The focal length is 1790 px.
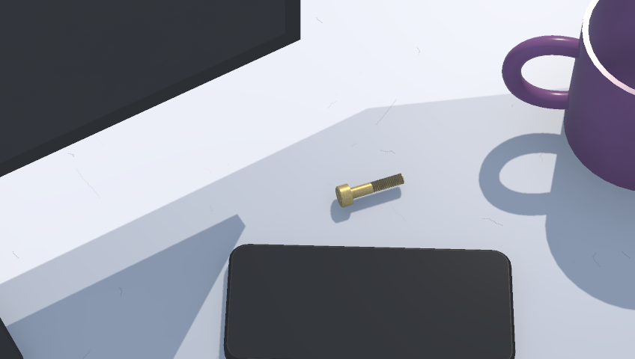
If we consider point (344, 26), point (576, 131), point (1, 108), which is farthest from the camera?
point (344, 26)

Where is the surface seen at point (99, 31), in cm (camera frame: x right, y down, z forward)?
(-9.7, -6.6, 80.1)

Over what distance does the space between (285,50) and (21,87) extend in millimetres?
215

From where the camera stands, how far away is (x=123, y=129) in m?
0.948

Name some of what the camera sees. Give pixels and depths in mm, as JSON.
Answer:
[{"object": "phone", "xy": [368, 303], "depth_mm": 879}]

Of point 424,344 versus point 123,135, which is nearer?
point 424,344

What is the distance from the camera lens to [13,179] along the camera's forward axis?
929 millimetres

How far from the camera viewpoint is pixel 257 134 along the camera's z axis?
3.107ft

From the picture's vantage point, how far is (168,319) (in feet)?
2.893

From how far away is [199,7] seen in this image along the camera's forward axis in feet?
2.714

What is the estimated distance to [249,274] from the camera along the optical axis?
888 millimetres

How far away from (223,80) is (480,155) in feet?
0.475

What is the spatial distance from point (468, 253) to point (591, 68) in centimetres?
11.0

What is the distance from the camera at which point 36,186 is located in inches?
36.48

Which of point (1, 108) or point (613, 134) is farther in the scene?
point (613, 134)

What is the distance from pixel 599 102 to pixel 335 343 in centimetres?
17.9

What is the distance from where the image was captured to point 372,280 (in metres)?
0.886

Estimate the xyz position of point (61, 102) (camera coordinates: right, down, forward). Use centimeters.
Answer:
(-11.8, -3.5, 82.4)
